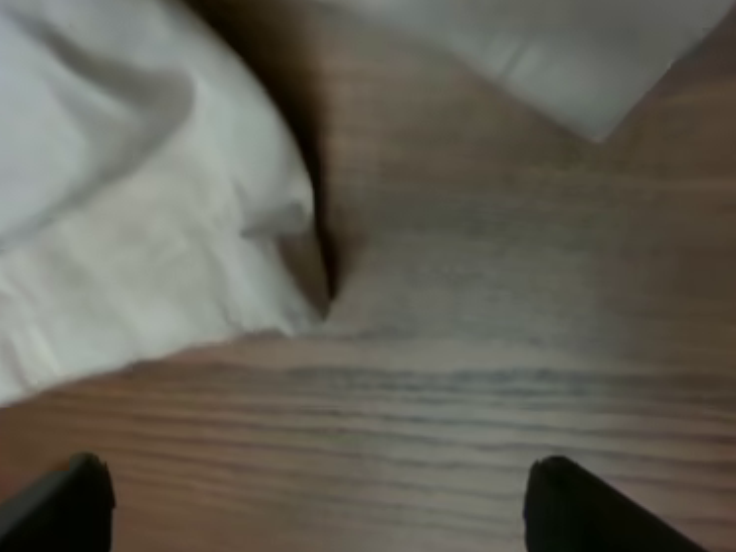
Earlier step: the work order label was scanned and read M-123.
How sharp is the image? Blurry and soft
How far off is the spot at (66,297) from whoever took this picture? Somewhere near 0.206 m.
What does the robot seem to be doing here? It seems to be handling pale fabric on a wooden surface.
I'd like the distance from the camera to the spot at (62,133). Roughly 0.162 m.
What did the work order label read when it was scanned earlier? The work order label read M-123.
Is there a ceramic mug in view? No, there is no ceramic mug in view.
